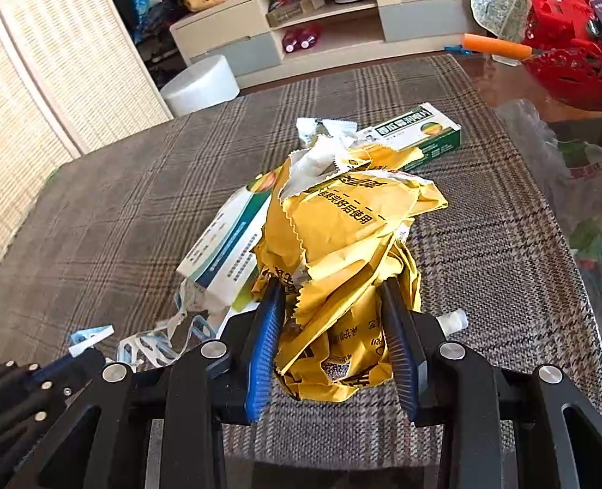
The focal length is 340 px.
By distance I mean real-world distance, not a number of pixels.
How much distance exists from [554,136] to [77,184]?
3.006ft

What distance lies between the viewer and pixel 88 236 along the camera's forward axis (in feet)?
1.48

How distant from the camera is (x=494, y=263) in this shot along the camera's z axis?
22.8cm

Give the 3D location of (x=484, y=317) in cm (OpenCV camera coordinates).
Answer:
(12.7, 5.5, 20.7)

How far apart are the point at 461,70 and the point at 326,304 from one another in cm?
44.8

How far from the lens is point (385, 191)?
0.420 ft

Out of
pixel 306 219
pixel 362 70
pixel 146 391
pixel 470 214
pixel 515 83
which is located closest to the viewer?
pixel 146 391

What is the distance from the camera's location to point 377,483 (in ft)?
0.56

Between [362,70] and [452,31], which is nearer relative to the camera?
[362,70]

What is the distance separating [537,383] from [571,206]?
386 mm

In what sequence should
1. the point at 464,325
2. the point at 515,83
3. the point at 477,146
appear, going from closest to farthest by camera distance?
the point at 464,325 → the point at 477,146 → the point at 515,83

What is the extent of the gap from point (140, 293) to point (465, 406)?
1.138 feet

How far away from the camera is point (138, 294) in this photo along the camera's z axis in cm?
33.5

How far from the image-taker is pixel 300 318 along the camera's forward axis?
107 millimetres

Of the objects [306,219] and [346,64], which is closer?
[306,219]

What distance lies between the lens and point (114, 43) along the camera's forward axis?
3.055 feet

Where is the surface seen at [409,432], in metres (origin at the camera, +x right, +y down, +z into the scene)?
(0.065, 0.121, 0.181)

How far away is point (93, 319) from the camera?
1.098 feet

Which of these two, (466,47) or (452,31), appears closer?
(466,47)

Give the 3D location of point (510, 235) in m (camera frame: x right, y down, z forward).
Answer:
(0.169, -0.004, 0.235)

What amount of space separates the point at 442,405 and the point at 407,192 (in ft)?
0.28

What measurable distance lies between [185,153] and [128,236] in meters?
0.16

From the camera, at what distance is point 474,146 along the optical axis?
0.31 m
